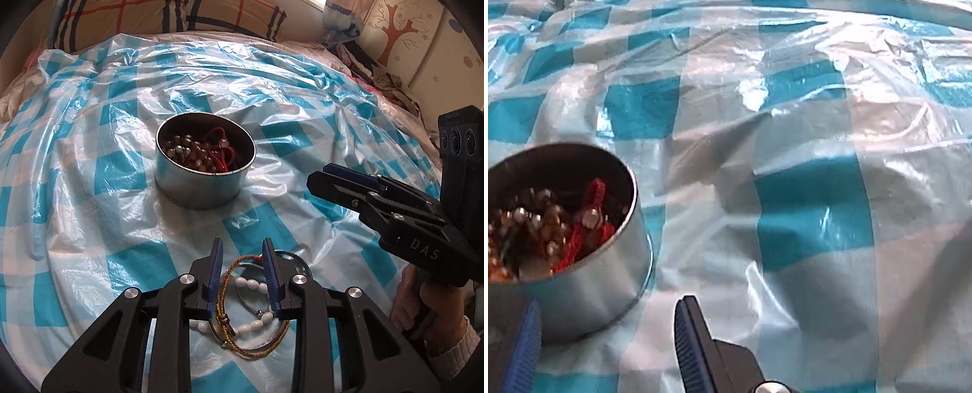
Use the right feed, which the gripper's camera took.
Question: Distance of the spot at <550, 60> from the lens?
A. 63.9 cm B. 38.8 cm
Answer: B. 38.8 cm

Question: Along the viewing direction, how far away is the spot at <510, 242>?
A. 40.2 cm B. 21.8 cm
Answer: B. 21.8 cm

Question: Which one is less deep in the scene, the spot at <529, 100> or the spot at <664, 343>?
A. the spot at <529, 100> B. the spot at <664, 343>
Answer: B. the spot at <664, 343>

Question: What's the distance to the spot at <679, 125> from the camera position?
A. 28.6 cm B. 48.9 cm C. 83.6 cm
Answer: A. 28.6 cm

Question: need distance the spot at <796, 300> to the spot at <664, 343>
A. 5.9 cm B. 4.1 cm
Answer: A. 5.9 cm

Question: How far away does the spot at <938, 85> sit from the point where this was shot?
A. 16.0 cm B. 5.6 cm C. 9.5 cm D. 26.9 cm
Answer: D. 26.9 cm

